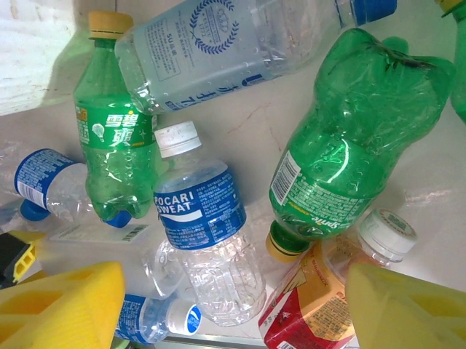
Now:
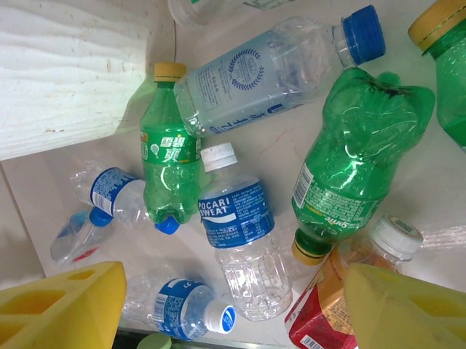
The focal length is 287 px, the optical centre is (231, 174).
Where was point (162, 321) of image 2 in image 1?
[116, 326]
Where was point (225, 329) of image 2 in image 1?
[190, 331]
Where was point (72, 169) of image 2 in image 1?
out of view
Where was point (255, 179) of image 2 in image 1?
[224, 166]
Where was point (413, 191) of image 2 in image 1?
[405, 180]
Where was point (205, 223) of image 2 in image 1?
[164, 221]
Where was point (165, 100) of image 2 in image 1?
[106, 64]
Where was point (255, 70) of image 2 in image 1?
[226, 27]
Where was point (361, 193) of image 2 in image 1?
[357, 189]
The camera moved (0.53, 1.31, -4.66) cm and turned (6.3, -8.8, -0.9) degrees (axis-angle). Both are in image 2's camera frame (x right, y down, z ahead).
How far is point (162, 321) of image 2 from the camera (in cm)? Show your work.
Match in image 1: (116, 326)
Lens distortion: small
Corrected for the turn = (116, 326) rotated by (-6.3, 8.8, 0.9) degrees = (156, 358)
Parallax in y = 358 − 321 = 37 px
Pixels from centre = 358 − 174 = 184 px
Depth = (focal length × move down − pixels from centre × move ahead) / parallax = (287 × 1.31 − 184 × (-4.66)) / 37 = (375.97 − (-857.44)) / 37 = 1233.41 / 37 = 33.3 cm
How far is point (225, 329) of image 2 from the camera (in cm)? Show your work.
Match in image 1: (190, 331)
Lens distortion: small
Corrected for the turn = (190, 331) rotated by (-6.3, 8.8, 0.9) degrees = (230, 372)
Parallax in y = 372 − 329 = 43 px
Pixels from centre = 372 − 174 = 198 px
Depth = (focal length × move down − pixels from centre × move ahead) / parallax = (287 × 1.31 − 198 × (-4.66)) / 43 = (375.97 − (-922.68)) / 43 = 1298.65 / 43 = 30.2 cm
